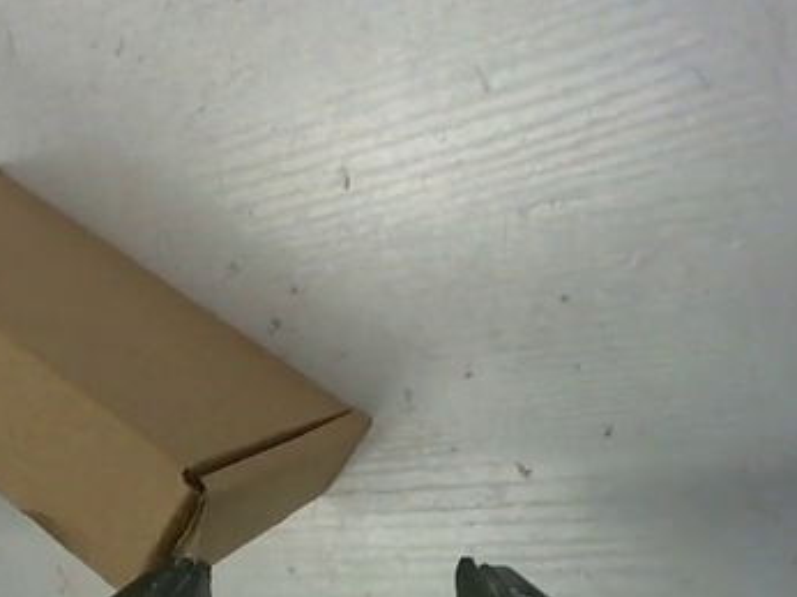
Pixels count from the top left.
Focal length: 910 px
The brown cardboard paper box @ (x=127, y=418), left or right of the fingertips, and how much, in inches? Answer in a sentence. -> Taken left-right from the claw, the brown cardboard paper box @ (x=127, y=418) is located 1.3 in left.
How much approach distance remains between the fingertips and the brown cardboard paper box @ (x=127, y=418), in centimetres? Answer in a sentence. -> Along where the gripper points, the separation between its tips and the brown cardboard paper box @ (x=127, y=418) is 1.8 cm.
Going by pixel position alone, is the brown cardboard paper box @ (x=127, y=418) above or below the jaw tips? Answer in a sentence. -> In the image, the brown cardboard paper box @ (x=127, y=418) is above the jaw tips.
